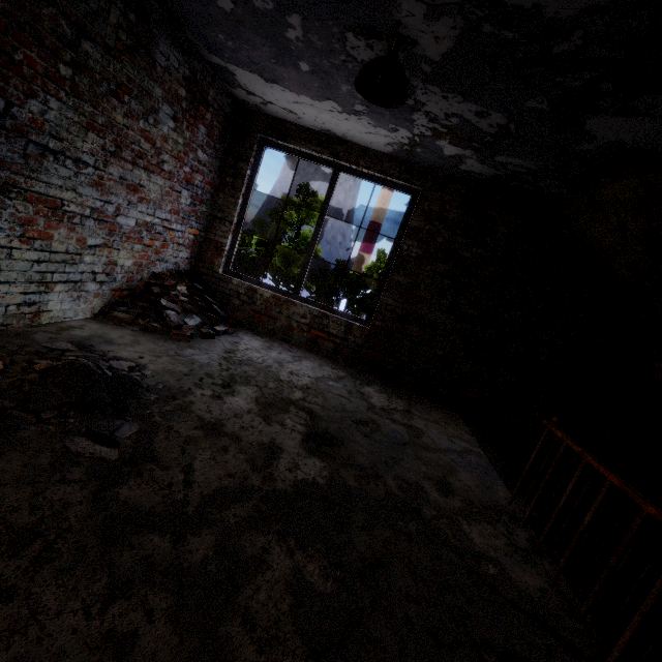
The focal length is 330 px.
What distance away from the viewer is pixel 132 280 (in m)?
4.13

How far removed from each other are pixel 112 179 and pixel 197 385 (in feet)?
7.41

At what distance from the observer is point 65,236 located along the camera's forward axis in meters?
3.06

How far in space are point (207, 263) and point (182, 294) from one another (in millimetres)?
1016

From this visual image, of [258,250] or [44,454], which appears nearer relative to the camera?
[44,454]

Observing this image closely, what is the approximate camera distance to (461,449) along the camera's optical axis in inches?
147

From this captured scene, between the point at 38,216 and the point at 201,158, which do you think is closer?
the point at 38,216

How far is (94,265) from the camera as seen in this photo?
349cm

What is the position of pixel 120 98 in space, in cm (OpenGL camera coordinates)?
(-197, 217, -310)

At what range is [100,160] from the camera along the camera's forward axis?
3133 mm

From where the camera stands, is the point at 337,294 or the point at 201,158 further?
the point at 337,294

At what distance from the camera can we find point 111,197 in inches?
133

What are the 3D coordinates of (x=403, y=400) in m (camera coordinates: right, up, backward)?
(1.03, -0.98, -4.67)

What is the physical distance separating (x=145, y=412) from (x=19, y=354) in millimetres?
1132

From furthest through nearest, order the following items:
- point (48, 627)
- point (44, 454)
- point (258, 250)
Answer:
point (258, 250) → point (44, 454) → point (48, 627)

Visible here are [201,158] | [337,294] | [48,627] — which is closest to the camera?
[48,627]

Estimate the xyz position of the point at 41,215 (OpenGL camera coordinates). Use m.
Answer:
(-2.44, 0.97, -2.79)

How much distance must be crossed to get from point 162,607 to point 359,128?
194 inches

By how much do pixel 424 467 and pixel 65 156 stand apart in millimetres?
4143

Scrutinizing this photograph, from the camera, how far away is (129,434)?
2.11 m

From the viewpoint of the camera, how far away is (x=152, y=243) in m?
4.23

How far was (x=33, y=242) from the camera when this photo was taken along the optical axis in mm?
2809

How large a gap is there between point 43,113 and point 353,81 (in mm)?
2674
